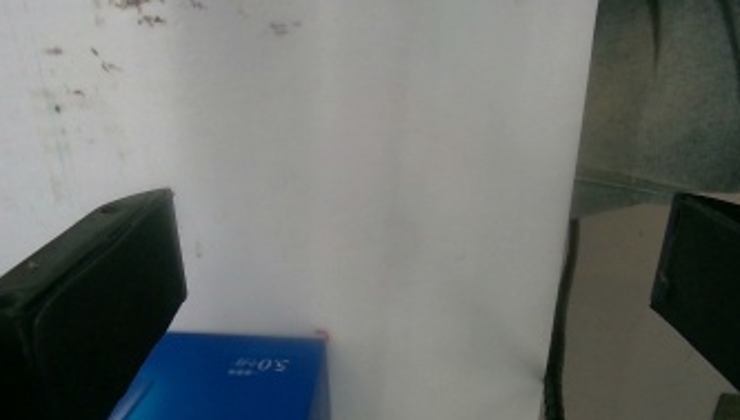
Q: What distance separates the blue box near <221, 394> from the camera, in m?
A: 0.272 metres.
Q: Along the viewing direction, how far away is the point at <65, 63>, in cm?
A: 25.9 centimetres.
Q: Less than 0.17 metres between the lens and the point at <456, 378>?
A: No.
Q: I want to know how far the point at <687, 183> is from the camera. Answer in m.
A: 0.362 metres.
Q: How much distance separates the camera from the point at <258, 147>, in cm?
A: 27.1 centimetres.
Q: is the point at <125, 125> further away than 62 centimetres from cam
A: No.
